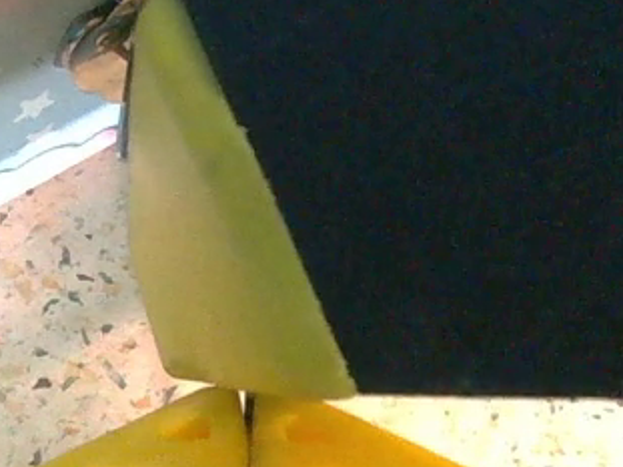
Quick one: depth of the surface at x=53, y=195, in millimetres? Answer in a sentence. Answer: The depth of the surface at x=53, y=195 is 134 millimetres.
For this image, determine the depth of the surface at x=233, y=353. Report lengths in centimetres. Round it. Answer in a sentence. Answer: From where the picture was taken, the surface at x=233, y=353 is about 7 centimetres away.
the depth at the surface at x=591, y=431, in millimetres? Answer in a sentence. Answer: Relative to the camera, the surface at x=591, y=431 sits at a depth of 159 millimetres.
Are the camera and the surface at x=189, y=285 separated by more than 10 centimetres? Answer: no
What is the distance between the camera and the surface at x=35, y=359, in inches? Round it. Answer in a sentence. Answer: From the viewpoint of this photo, the surface at x=35, y=359 is 5 inches away.
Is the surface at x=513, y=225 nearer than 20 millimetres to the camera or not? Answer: no
